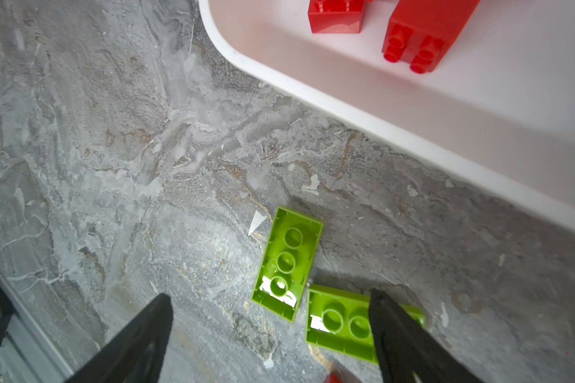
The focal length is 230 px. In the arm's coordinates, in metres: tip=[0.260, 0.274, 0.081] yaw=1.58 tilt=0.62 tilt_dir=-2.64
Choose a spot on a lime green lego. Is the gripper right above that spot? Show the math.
Lime green lego: at (295, 233)
Where the gripper would land: (300, 267)
Error right in the picture ~ -0.003 m
Error up in the picture ~ 0.020 m
Picture right, in the arm's axes = (cos(yaw), sin(yaw)) = (cos(1.58), sin(1.58)) = (-0.009, 1.000)
Picture up, in the arm's axes = (-sin(yaw), cos(yaw)) = (-1.000, -0.009)
Move = error right * picture right + error up * picture up = -0.003 * (-0.009, 1.000) + 0.020 * (-1.000, -0.009) = (-0.020, -0.003) m
Goal = tip + move = (0.260, 0.274) + (-0.020, -0.003) = (0.240, 0.271) m
Length of the move = sqrt((-0.020)**2 + (-0.003)**2) = 0.02022 m
Lined up (within 0.02 m)? 0.02022 >= 0.02, so no
